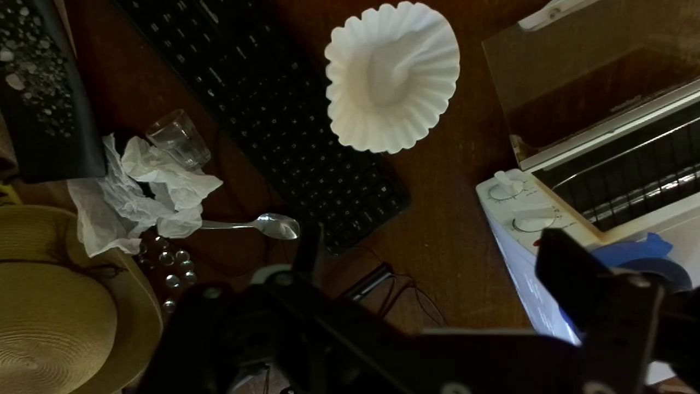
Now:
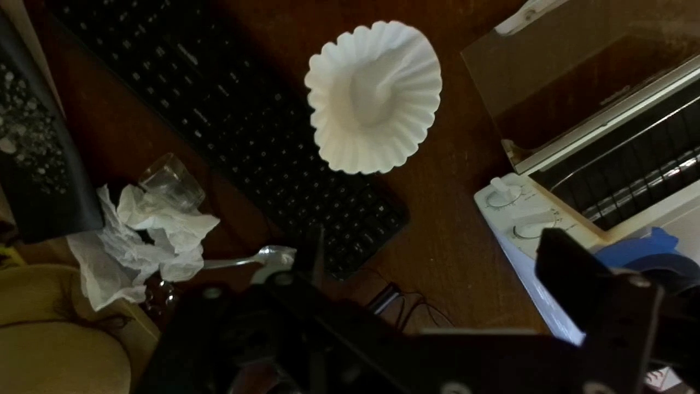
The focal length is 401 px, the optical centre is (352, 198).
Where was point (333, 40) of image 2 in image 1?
[358, 15]
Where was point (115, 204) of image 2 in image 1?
[119, 154]
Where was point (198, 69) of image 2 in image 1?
[218, 28]
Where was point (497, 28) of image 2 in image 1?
[521, 23]
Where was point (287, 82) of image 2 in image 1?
[306, 52]
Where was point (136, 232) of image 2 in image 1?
[138, 184]
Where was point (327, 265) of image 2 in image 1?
[323, 239]
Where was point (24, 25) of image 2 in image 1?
out of view
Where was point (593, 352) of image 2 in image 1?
on the gripper
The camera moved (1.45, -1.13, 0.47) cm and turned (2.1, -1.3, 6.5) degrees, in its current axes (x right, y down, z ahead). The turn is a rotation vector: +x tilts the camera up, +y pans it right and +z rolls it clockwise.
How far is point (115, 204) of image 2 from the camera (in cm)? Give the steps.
Same point in image 1: (119, 154)
Lens distortion: small
Corrected for the turn = (119, 154) rotated by (-2.1, 1.3, -6.5) degrees = (129, 195)
Shift in x = 129 − 115 = 14 px
Pixels from centre = 129 − 352 = -223 px
Depth = (focal length × move right − pixels from centre × move ahead) ÷ shift = (401 × 1.45 − (-223) × 0.47) ÷ 14 = (581.45 − (-104.81)) ÷ 14 = 686.26 ÷ 14 = 49.0 cm
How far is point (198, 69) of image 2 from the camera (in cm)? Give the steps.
Same point in image 1: (218, 28)
Lens distortion: small
Corrected for the turn = (218, 28) rotated by (-2.1, 1.3, -6.5) degrees = (213, 62)
Shift in x = 213 − 198 = 15 px
Pixels from centre = 213 − 352 = -139 px
Depth = (focal length × move right − pixels from centre × move ahead) ÷ shift = (401 × 1.45 − (-139) × 0.47) ÷ 15 = (581.45 − (-65.33)) ÷ 15 = 646.78 ÷ 15 = 43.1 cm
